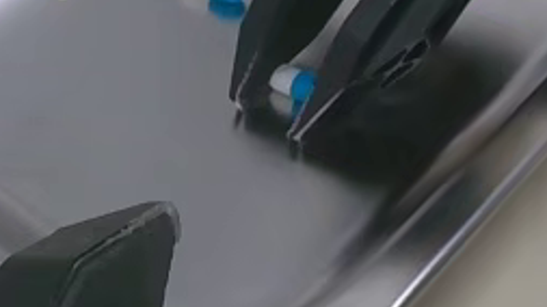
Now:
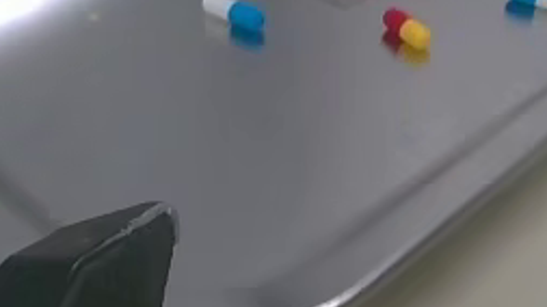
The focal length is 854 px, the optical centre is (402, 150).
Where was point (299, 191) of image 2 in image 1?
[299, 188]
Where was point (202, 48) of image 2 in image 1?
[178, 29]
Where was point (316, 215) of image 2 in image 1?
[320, 214]
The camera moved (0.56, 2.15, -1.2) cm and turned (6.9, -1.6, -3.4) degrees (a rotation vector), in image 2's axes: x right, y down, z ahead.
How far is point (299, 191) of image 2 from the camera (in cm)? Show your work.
In image 1: (299, 188)
Lens distortion: small
Without the rotation = (299, 188) rotated by (-6.9, 1.6, 3.4) degrees = (317, 286)
Shift in y = 286 - 191 = 95 px
Pixels from centre = 286 - 150 = 136 px
Depth = (focal length * move down - pixels from centre * move ahead) / shift = (854 * 2.15 - 136 * (-1.2)) / 95 = (1836.1 - (-163.2)) / 95 = 1999.3 / 95 = 21.0 cm
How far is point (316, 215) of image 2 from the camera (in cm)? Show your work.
In image 1: (320, 214)
Lens distortion: small
Without the rotation = (320, 214) rotated by (-6.9, 1.6, 3.4) degrees = (336, 314)
Shift in y = 314 - 215 = 99 px
Pixels from centre = 314 - 150 = 164 px
Depth = (focal length * move down - pixels from centre * move ahead) / shift = (854 * 2.15 - 164 * (-1.2)) / 99 = (1836.1 - (-196.8)) / 99 = 2032.9 / 99 = 20.5 cm
